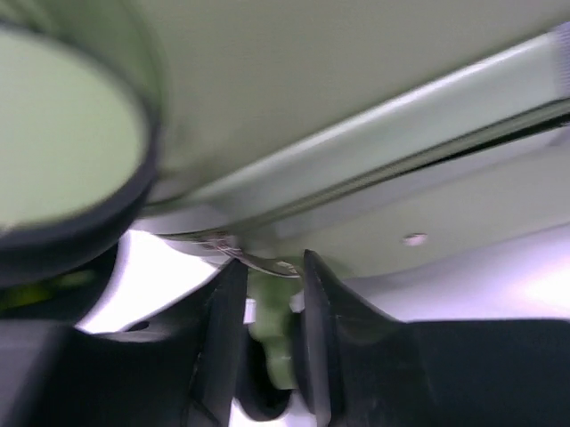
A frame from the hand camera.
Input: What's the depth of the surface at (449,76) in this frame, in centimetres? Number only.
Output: 9.3
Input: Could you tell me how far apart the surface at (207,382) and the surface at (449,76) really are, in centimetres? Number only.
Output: 9.5
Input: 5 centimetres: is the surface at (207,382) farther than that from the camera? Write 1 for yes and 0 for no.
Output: 1
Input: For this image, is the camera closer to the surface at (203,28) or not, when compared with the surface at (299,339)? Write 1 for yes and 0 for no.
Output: 1
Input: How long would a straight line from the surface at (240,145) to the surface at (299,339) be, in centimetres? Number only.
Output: 9.2
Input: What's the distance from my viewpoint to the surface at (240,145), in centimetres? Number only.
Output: 10.8
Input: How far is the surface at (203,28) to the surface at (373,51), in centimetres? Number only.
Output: 4.3
